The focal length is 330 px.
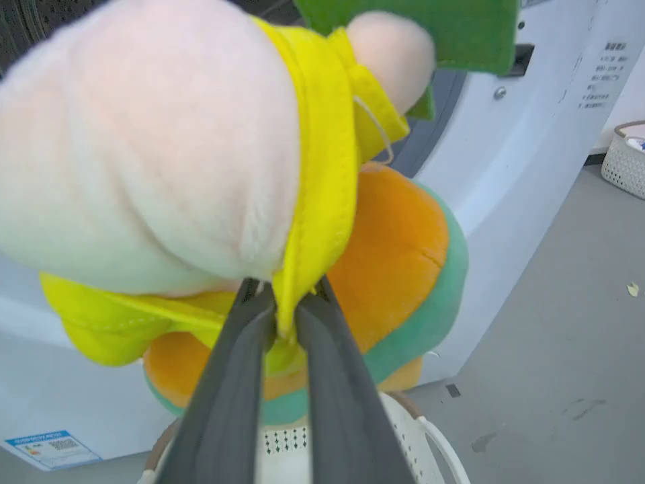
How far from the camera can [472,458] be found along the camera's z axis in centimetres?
48.0

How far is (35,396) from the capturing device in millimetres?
290

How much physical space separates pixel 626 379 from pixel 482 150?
0.58 meters

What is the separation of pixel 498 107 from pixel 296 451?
18.53 inches

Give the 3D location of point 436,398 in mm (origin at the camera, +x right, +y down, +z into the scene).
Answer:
(177, 248, 542)

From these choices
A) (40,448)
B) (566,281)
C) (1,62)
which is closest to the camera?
(1,62)

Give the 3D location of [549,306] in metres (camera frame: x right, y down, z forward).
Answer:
(0.452, 0.130, 0.693)

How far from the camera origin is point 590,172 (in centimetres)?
111.2

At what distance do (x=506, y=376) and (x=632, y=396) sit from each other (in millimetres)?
202

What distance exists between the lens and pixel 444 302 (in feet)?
0.41

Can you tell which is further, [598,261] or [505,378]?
[598,261]

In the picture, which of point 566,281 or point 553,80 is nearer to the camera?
point 553,80

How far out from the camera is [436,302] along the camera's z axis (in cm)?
12.2

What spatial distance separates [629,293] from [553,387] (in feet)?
1.13

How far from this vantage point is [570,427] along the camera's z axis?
1.702 feet

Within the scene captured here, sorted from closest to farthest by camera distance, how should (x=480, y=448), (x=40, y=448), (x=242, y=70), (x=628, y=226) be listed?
(x=242, y=70), (x=40, y=448), (x=480, y=448), (x=628, y=226)

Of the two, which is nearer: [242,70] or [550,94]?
[242,70]

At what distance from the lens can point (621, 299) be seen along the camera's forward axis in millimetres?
717

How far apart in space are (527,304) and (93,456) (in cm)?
78.1

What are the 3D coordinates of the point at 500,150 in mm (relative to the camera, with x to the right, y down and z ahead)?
(147, -77, 285)

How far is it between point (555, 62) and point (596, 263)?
0.74 m

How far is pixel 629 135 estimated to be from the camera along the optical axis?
98.8 cm

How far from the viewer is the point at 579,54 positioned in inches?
8.97
